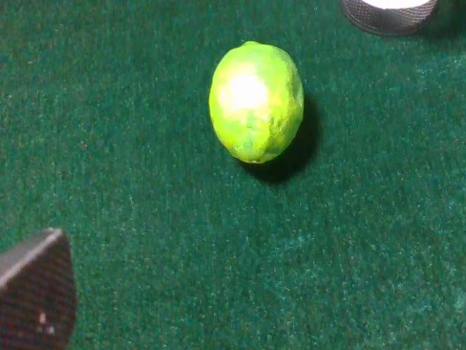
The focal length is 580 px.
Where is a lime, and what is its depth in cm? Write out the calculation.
Pixel: (256, 100)
Edges: (256, 42), (256, 163)
Size in the image = 163 − 42 = 121 px
Real size ≈ 7.8 cm
Depth = focal length × real size / size in the image = 580 × 7.8 / 121 = 37.4 cm
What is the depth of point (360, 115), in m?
0.43
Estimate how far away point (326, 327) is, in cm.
34.5
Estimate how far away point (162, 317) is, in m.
0.35
